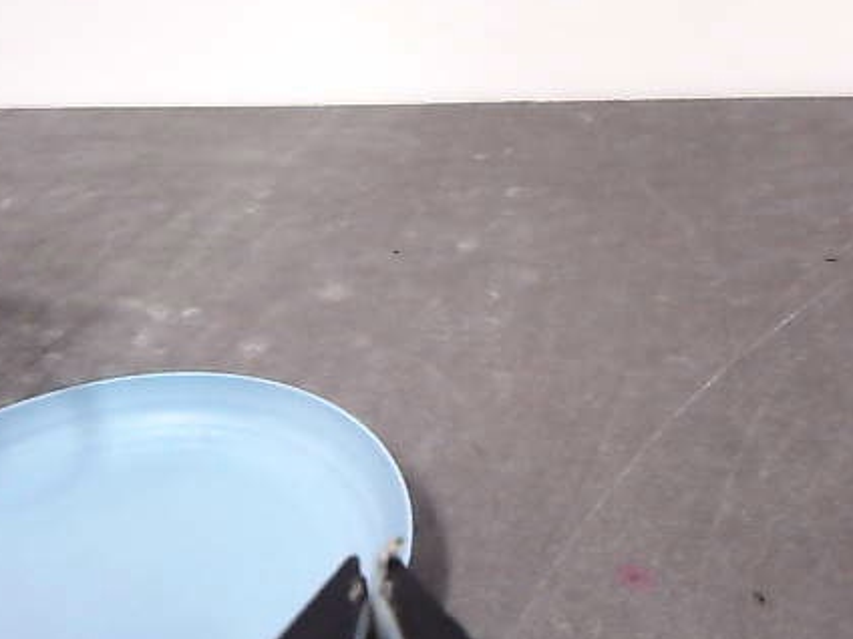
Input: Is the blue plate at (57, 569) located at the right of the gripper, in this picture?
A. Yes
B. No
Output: B.
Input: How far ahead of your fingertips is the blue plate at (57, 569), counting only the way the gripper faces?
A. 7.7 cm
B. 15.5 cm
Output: B.
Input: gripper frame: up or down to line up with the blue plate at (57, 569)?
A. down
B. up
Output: A.
